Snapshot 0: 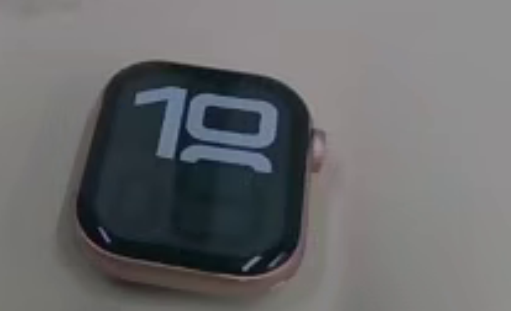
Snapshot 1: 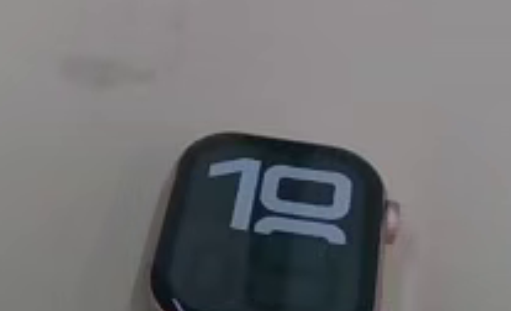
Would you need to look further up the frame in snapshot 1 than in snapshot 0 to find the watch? No
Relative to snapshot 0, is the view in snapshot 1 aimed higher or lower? Higher
